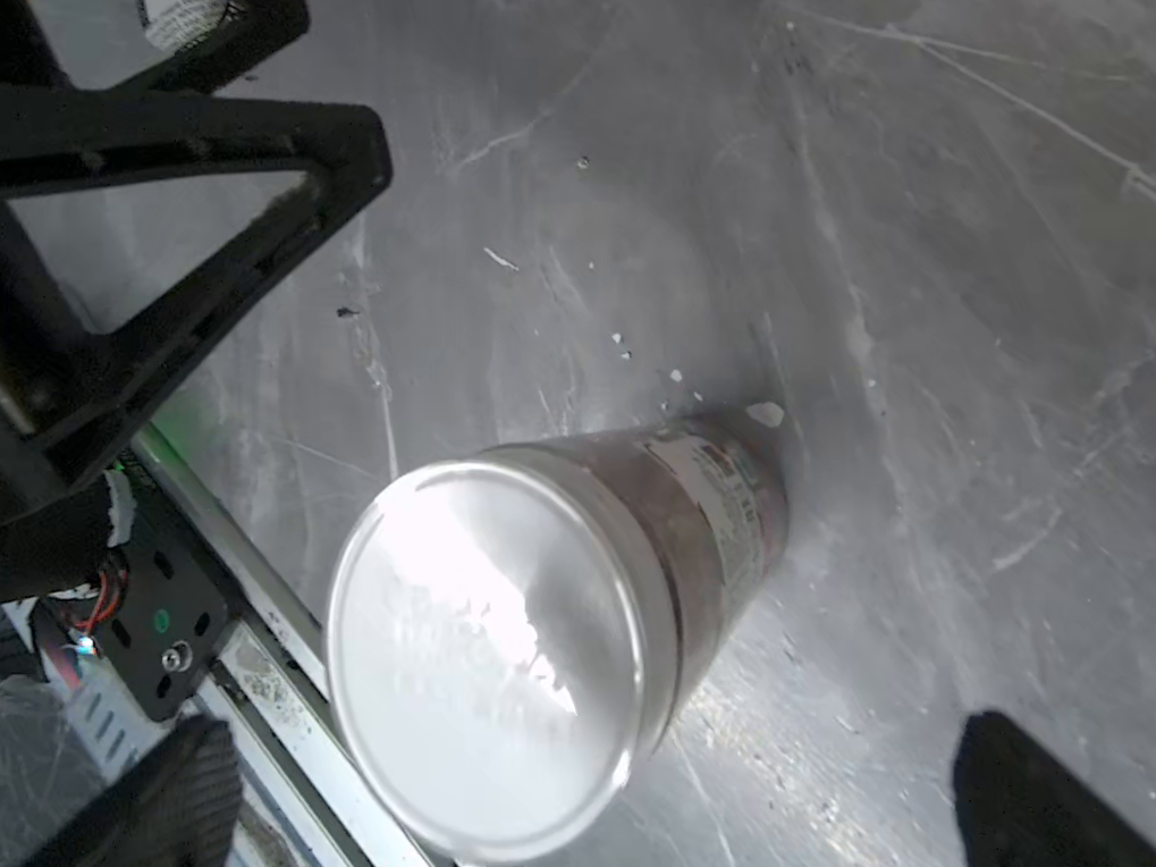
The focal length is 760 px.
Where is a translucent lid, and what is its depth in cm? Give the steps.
Pixel: (496, 654)
Edge pixels: (410, 828), (570, 496)
Apparent span = sqrt((570 - 410)**2 + (828 - 496)**2) = 369 px
Physical span ~ 6.1 cm
Distance from the camera = focal length * physical span / apparent span = 760 * 6.1 / 369 = 12.6 cm
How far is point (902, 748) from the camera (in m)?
0.253
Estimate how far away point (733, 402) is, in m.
0.285
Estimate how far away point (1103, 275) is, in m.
0.245
